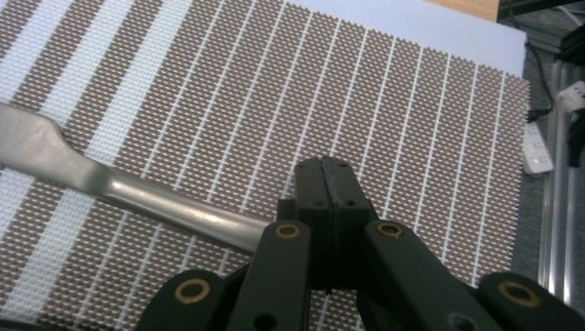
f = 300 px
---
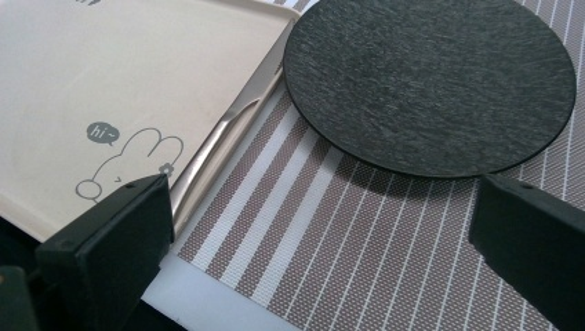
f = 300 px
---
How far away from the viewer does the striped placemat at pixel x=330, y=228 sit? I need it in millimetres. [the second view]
about 195 millimeters
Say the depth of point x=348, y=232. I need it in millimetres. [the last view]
about 192 millimeters
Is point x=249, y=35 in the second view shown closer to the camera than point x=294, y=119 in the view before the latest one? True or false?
false
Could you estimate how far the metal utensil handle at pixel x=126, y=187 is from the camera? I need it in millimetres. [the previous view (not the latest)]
about 105 millimeters
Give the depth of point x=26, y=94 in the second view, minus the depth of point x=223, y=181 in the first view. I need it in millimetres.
163 millimeters
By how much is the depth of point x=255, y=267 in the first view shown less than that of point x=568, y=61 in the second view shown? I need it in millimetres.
156 millimeters
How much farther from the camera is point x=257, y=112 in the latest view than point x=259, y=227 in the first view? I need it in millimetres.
132 millimeters
